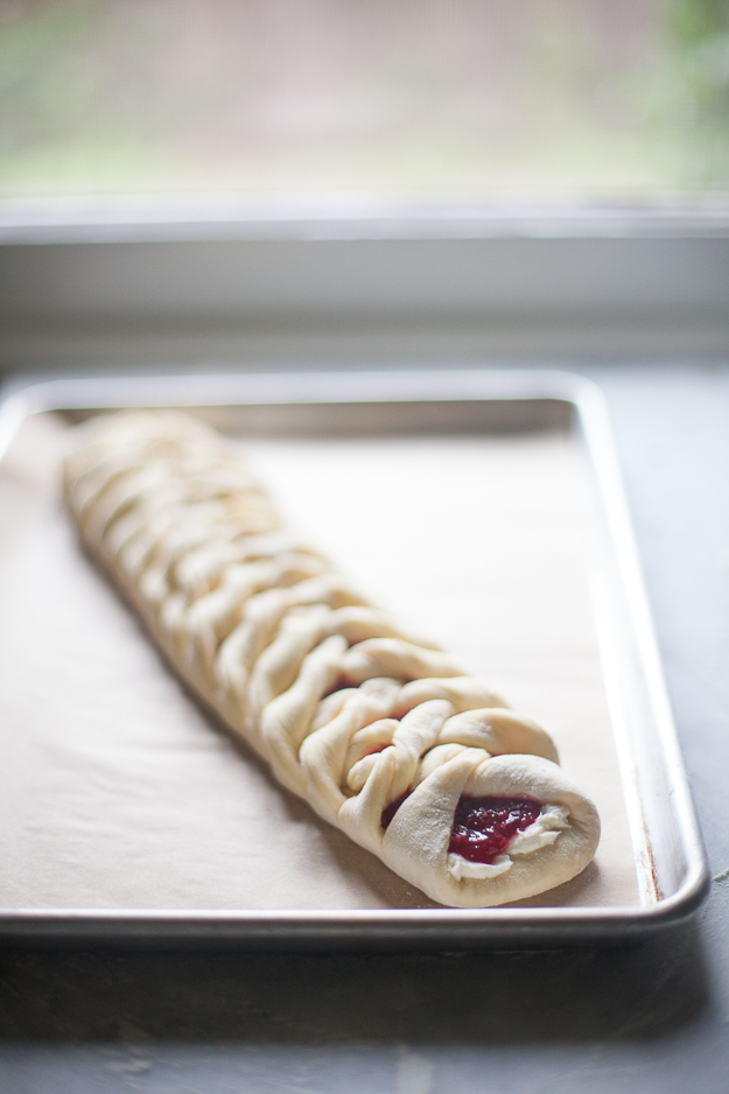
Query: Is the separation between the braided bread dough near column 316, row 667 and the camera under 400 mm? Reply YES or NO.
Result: NO.
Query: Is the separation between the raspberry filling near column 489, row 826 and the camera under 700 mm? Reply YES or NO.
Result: YES.
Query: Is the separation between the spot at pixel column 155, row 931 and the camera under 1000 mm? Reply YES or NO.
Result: YES.
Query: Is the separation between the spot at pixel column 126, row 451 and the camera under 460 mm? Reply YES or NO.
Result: NO.
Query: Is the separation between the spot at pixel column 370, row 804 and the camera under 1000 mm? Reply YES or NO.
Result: YES.
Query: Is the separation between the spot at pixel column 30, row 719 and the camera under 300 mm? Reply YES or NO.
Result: NO.
